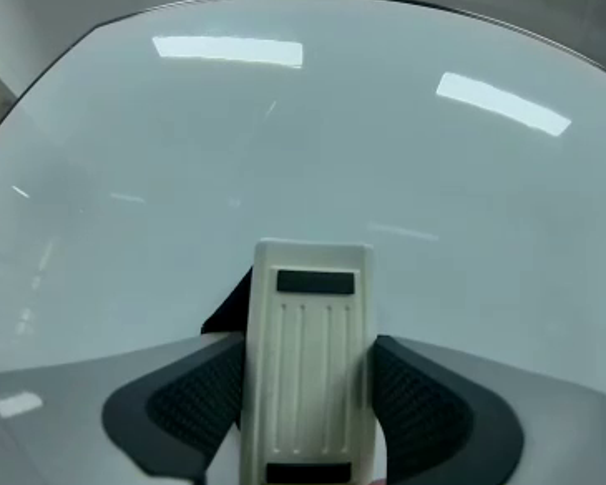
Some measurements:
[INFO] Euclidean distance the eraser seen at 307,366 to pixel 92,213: 209 millimeters
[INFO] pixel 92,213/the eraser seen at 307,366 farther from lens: pixel 92,213
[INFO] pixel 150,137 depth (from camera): 208 millimeters
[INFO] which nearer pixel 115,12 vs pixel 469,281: pixel 469,281
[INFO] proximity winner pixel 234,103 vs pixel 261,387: pixel 261,387
